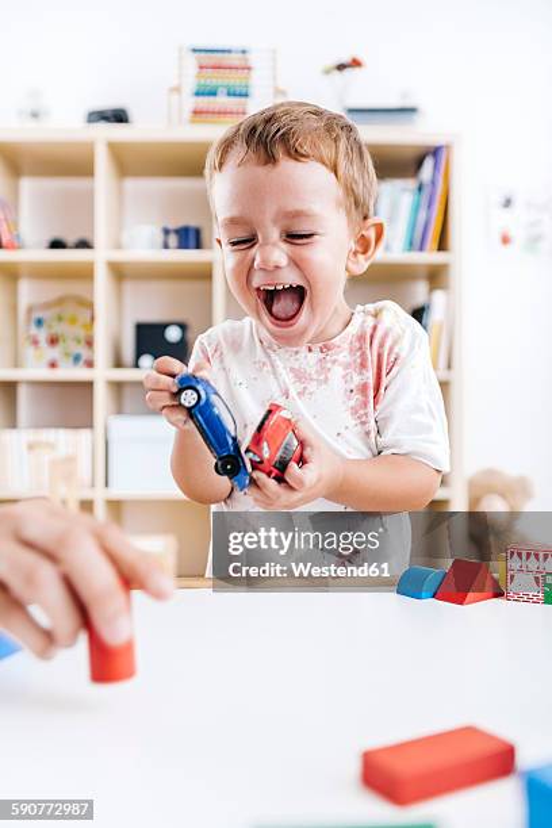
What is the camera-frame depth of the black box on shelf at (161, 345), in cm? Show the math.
Opposite edges: (134, 345), (189, 345)
Physical span parallel to the image plane ≈ 16.0 cm
Span in the image = 189 − 134 = 55 px
Focal length ≈ 860 px
Depth = focal length × physical span / span in the image = 860 × 16.0 / 55 = 250.2 cm
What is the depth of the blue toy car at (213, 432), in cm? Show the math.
Opposite edges: (185, 371), (247, 488)
Physical span parallel to the image plane ≈ 8.6 cm
Span in the image = √((247 − 185)² + (488 − 371)²) = 132 px
Depth = focal length × physical span / span in the image = 860 × 8.6 / 132 = 56.0 cm
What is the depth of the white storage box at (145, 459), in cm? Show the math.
Opposite edges: (141, 415), (141, 494)
Physical span parallel to the image plane ≈ 21.6 cm
Span in the image = 494 − 415 = 79 px
Depth = focal length × physical span / span in the image = 860 × 21.6 / 79 = 235.1 cm
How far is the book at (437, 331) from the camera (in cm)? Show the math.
Opposite edges: (440, 289), (437, 372)
Physical span parallel to the image plane ≈ 22.8 cm
Span in the image = √((440 − 437)² + (372 − 289)²) = 83 px
Depth = focal length × physical span / span in the image = 860 × 22.8 / 83 = 236.2 cm
